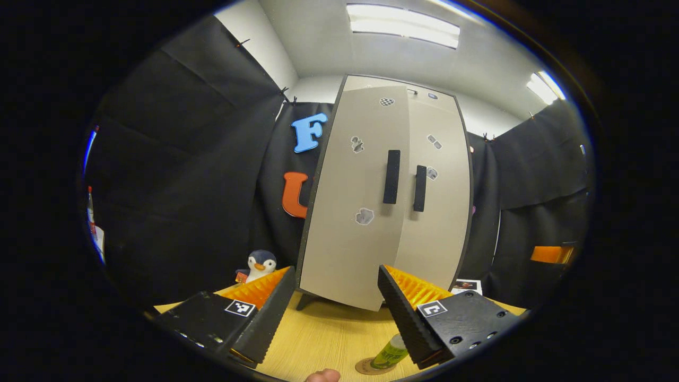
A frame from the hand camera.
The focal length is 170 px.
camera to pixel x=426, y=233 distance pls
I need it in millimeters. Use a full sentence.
Seen from the camera, pixel x=426, y=233 lies at a depth of 436mm.

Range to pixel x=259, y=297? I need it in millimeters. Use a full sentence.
The distance from the camera to pixel x=259, y=297 is 82mm.

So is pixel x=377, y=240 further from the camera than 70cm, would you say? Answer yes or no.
no

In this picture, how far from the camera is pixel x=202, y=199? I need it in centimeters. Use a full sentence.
The camera is separated from pixel x=202, y=199 by 61.4cm.

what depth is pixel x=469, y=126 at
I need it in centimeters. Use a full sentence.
The depth of pixel x=469, y=126 is 121.2cm.

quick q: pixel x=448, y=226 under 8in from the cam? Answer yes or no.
no

